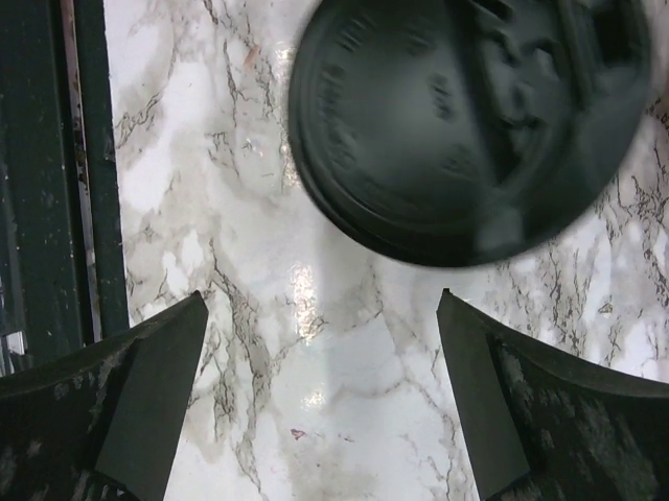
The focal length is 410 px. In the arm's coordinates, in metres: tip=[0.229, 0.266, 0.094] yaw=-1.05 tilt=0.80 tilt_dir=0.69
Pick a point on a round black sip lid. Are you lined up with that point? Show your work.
Round black sip lid: at (488, 138)
Going straight down, the gripper lands at: (351, 275)
Error right in the picture ~ 0.050 m
Error up in the picture ~ 0.050 m
Picture right, in the arm's axes = (cos(yaw), sin(yaw)) = (cos(-1.05), sin(-1.05)) = (0.498, -0.867)
Picture up, in the arm's axes = (-sin(yaw), cos(yaw)) = (0.867, 0.498)
Move = error right * picture right + error up * picture up = 0.050 * (0.498, -0.867) + 0.050 * (0.867, 0.498) = (0.068, -0.018) m
Goal = tip + move = (0.229, 0.266) + (0.068, -0.018) = (0.297, 0.248) m
Distance to move = sqrt(0.068**2 + (-0.018)**2) = 0.070 m
Lined up (within 0.02 m)? 0.070 >= 0.02, so no
